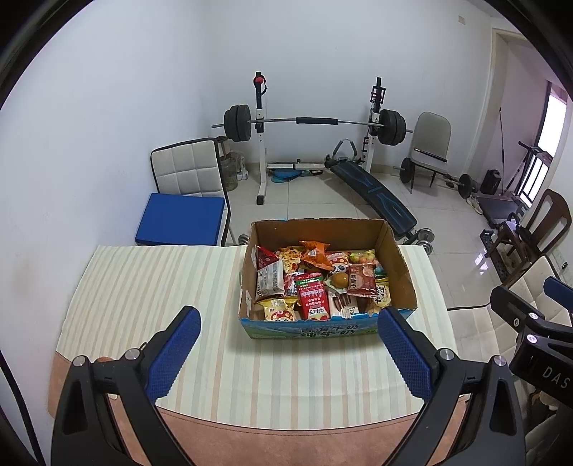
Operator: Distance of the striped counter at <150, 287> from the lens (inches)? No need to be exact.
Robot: Estimated at 21 in.
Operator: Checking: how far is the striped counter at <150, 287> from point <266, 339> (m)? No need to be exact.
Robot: approx 0.36 m
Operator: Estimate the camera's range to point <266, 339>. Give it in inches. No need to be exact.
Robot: Looks like 17 in.
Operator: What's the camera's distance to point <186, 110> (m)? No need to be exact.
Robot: The depth is 1.23 m.
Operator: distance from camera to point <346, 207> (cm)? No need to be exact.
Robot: Point <346, 207> sits about 186 cm away.
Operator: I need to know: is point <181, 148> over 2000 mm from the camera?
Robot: no
